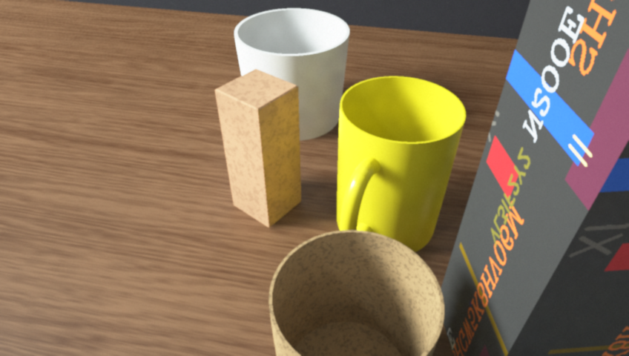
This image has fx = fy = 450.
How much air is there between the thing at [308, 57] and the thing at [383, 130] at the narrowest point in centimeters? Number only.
7.1
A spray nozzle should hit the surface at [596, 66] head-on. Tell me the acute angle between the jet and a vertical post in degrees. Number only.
90
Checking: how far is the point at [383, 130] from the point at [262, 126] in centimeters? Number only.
9.6
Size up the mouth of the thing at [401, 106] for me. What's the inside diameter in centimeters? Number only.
7.1
